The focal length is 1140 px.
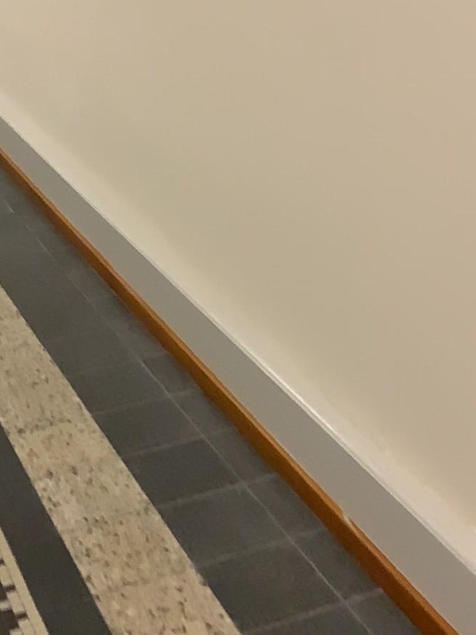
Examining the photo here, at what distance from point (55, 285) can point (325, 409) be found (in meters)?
1.26

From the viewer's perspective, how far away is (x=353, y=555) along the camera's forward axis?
7.11 ft

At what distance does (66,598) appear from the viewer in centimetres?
206

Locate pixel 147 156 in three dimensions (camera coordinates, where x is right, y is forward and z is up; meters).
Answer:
(-0.23, 2.91, 0.42)

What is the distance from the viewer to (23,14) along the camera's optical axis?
151 inches

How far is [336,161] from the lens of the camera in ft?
6.71

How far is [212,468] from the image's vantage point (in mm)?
2446

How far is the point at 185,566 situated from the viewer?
214cm

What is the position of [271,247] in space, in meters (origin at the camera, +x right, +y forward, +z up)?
(0.07, 2.36, 0.14)

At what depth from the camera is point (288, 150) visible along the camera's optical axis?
2.20 m

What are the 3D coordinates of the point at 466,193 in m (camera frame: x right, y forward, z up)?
(0.33, 1.70, 0.18)

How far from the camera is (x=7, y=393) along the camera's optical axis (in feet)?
8.95

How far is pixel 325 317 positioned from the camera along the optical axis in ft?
7.27
